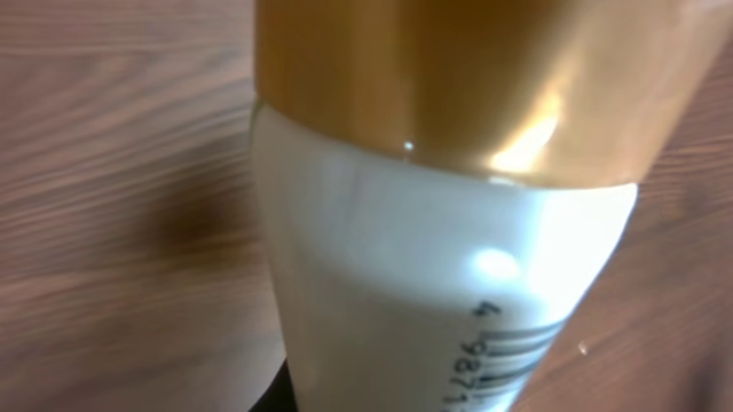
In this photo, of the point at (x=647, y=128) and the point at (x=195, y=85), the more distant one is the point at (x=647, y=128).
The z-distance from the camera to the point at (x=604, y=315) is 359 mm.
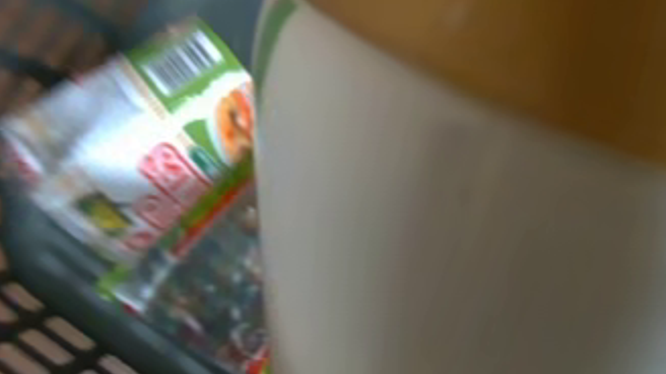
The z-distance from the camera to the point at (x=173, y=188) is 329 mm.
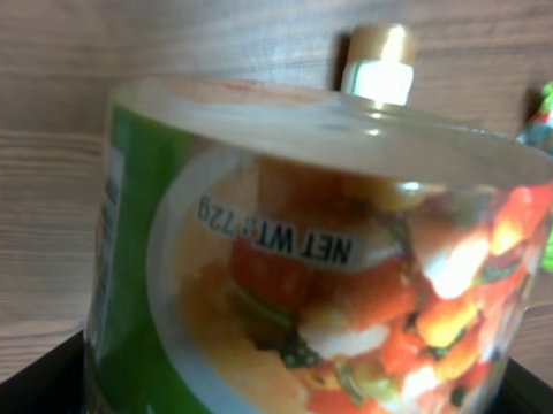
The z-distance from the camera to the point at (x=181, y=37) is 267 mm.
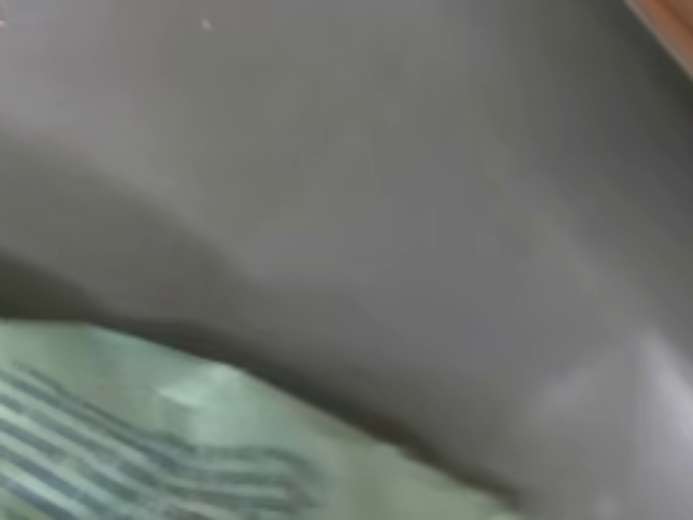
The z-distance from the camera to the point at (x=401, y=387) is 120 mm.
